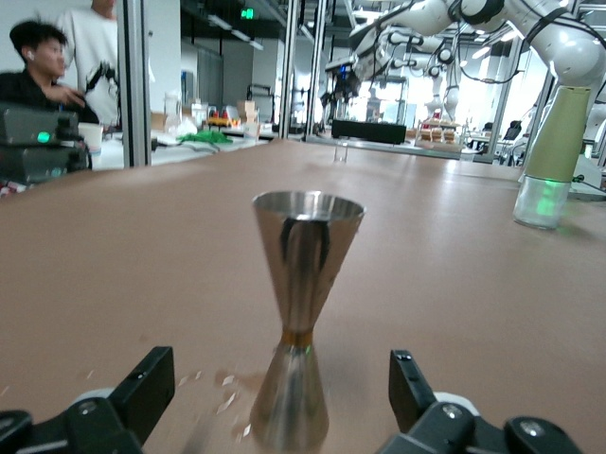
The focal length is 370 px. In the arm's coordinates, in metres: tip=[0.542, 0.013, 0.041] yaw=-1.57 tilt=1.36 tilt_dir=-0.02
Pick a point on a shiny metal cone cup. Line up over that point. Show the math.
Shiny metal cone cup: pixel (308, 229)
Spot straight below the gripper: (282, 369)
Offset right in the image ≈ 0.007 m
Offset up in the image ≈ -0.005 m (measured in the arm's xy plane; from this camera angle, the point appears above the landing spot)
Image right, in the arm's axes = (cos(yaw), sin(yaw)) = (cos(-1.57), sin(-1.57)) = (0.001, -1.000)
Image up, in the arm's axes = (-sin(yaw), cos(yaw)) = (1.000, 0.001)
Move = offset right * image right + offset up * image up = 0.007 * (0.001, -1.000) + (-0.005) * (1.000, 0.001) = (-0.005, -0.007) m
New position = tip + move = (0.542, 0.013) + (-0.005, -0.007) = (0.537, 0.006) m
Distance to move = sqrt((-0.005)^2 + (-0.007)^2) = 0.009 m
Already lined up (within 0.02 m)? 0.009 < 0.02, so yes
